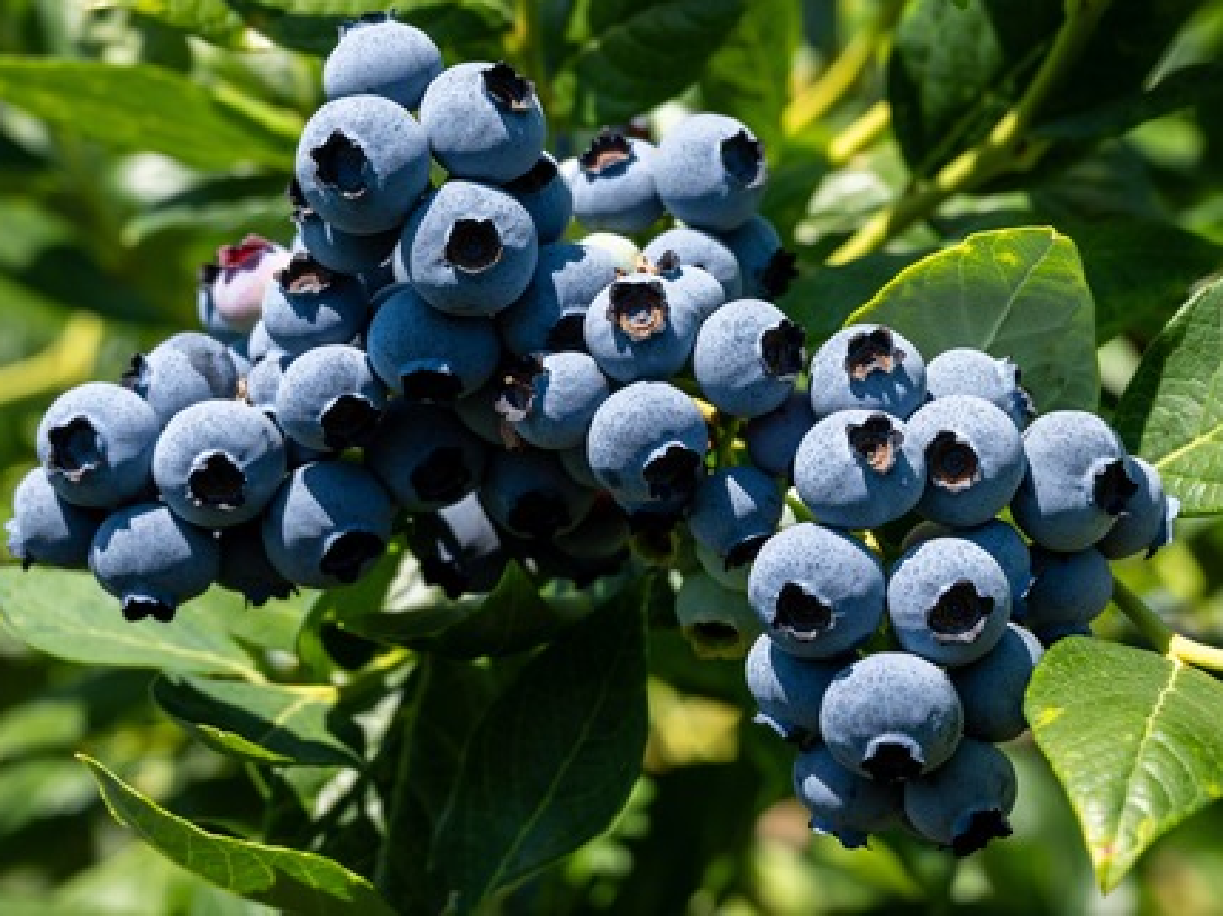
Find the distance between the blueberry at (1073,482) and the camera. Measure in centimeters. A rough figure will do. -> 37
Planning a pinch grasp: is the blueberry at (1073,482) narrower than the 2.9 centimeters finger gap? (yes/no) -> Yes
